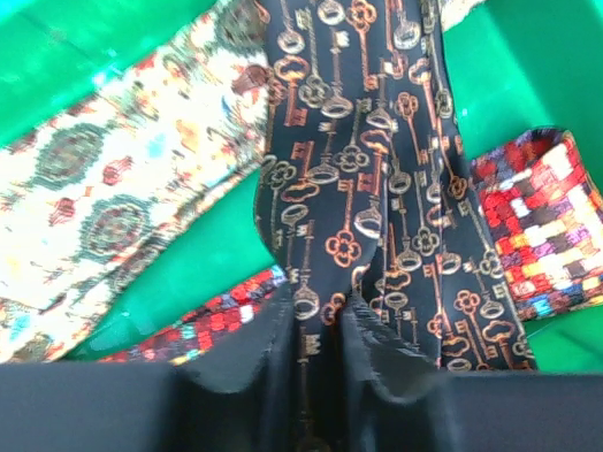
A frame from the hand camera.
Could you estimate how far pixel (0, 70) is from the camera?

about 19.8 cm

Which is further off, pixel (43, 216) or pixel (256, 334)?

pixel (43, 216)

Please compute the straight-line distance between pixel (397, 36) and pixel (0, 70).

about 16.7 cm

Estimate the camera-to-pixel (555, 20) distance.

about 16.6 cm

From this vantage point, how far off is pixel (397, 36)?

about 16.5 cm

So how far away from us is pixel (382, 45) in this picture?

about 16.0 cm

